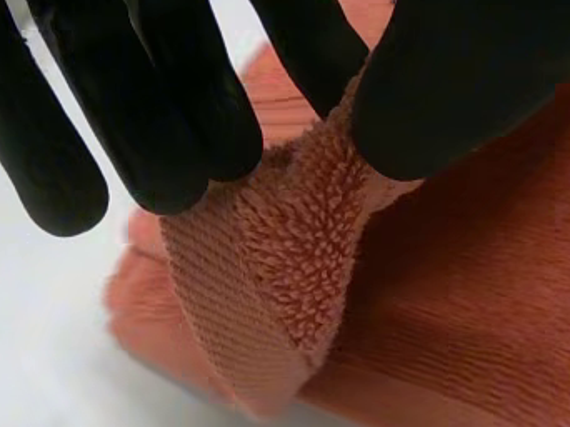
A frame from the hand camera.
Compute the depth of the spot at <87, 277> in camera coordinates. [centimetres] 30.8 centimetres.
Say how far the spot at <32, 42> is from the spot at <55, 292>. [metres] 0.418 metres.
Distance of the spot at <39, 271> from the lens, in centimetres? 33.1 centimetres.
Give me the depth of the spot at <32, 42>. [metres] 0.642 metres.
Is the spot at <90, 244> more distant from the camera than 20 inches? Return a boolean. False
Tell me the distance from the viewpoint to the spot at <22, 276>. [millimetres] 336 millimetres.
